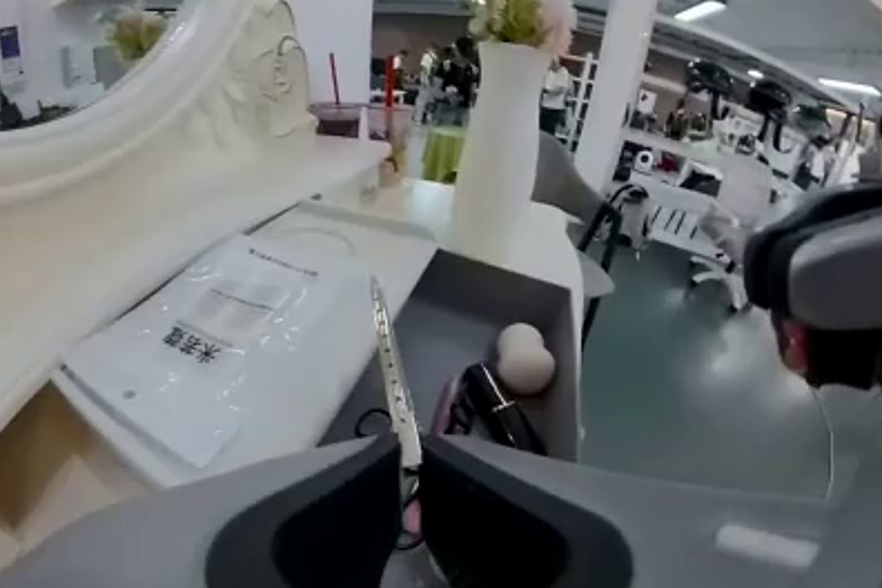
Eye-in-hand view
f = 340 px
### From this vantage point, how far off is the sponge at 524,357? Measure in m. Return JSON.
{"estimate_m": 0.225}

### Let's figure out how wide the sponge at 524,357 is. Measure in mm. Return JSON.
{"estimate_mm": 39}

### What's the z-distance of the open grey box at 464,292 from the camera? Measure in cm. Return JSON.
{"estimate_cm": 29.5}

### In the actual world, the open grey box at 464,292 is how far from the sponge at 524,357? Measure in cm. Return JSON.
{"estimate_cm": 8.8}

